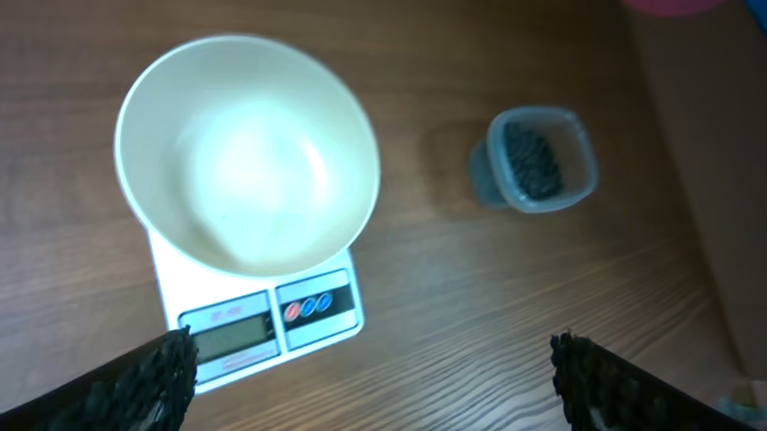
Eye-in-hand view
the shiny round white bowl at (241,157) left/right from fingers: 11 cm to the left
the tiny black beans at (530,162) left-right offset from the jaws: 17 cm to the right
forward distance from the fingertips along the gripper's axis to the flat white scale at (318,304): 20 cm
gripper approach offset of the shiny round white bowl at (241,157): 23 cm
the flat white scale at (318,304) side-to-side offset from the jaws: 6 cm to the left
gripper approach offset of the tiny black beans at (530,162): 36 cm
